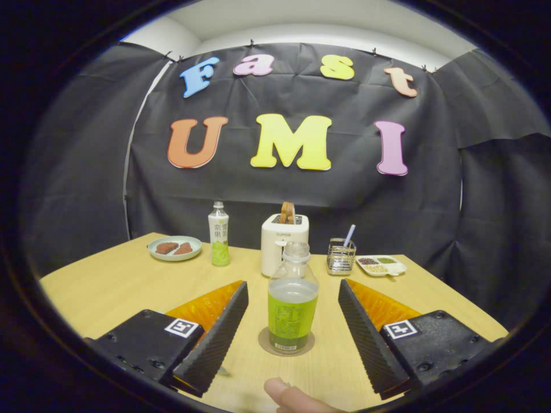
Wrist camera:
Please report the distance between the lens and the white divided dish seen at (381,265). (Unit: centimeters) Return JSON.
Answer: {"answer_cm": 50.5}
Please report the distance between the lens and the spot at (253,292). (Unit: centimeters) Return JSON.
Answer: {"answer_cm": 39.5}
Please report the distance between the lens and the spot at (236,167). (Unit: centimeters) Return JSON.
Answer: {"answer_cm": 76.6}
Please report the distance between the lens and the spot at (388,142). (Unit: centimeters) Return JSON.
Answer: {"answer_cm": 68.0}
Please report the distance between the lens and the spot at (259,297). (Unit: centimeters) Return JSON.
Answer: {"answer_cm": 37.5}
